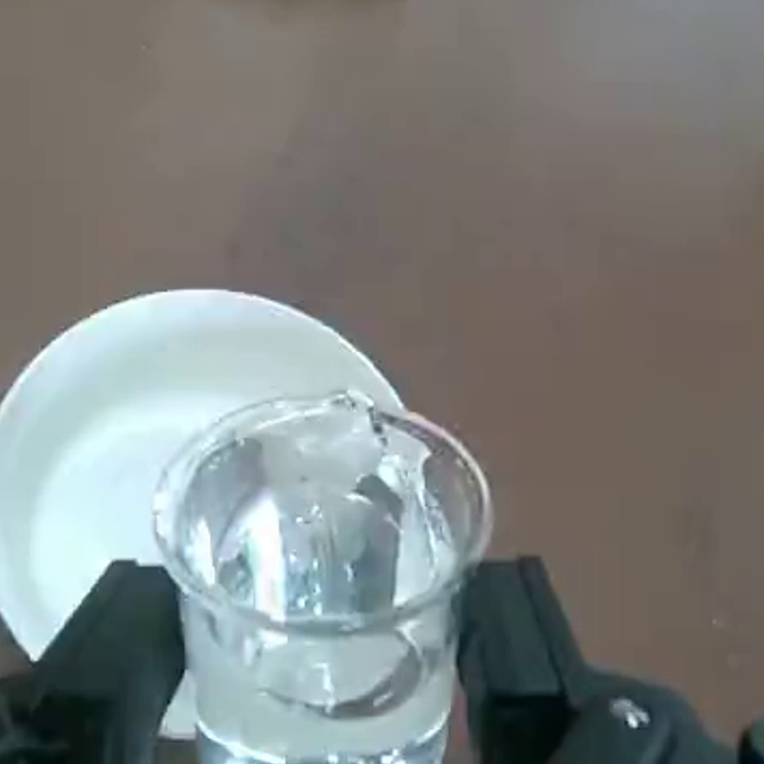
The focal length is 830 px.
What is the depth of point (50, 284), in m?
0.277
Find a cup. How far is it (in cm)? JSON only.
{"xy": [310, 747], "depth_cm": 13.0}
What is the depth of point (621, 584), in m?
0.302
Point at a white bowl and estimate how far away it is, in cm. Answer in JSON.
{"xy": [84, 434], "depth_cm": 24.2}
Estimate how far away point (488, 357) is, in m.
0.330
